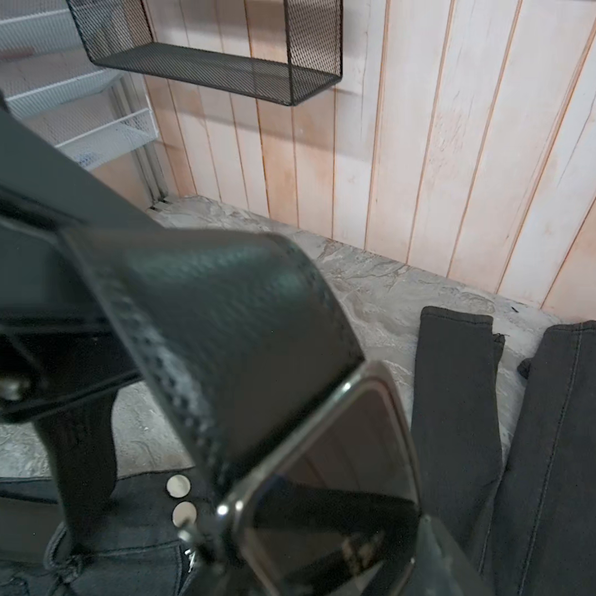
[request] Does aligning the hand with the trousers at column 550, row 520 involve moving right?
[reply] yes
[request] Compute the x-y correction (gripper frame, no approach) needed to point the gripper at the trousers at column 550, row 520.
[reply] right 0.196 m / down 0.215 m
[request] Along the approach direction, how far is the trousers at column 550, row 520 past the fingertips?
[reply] 0.175 m
